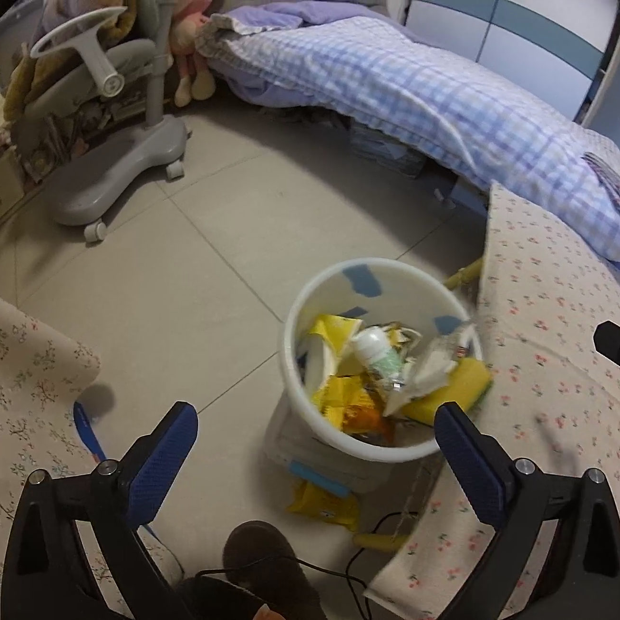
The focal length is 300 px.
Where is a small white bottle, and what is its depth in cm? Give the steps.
Location: (373, 349)
Opposite edges: (366, 370), (396, 351)
Span in pixels = sqrt((396 - 366)^2 + (370 - 351)^2) = 36 px
Actual span: about 3.4 cm
Distance from the camera = focal length * actual span / span in pixels = 300 * 3.4 / 36 = 28.3 cm
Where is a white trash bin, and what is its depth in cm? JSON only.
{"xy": [370, 289], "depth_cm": 31.3}
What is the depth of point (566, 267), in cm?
31.1
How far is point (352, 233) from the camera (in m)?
0.718
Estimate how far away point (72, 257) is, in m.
0.595
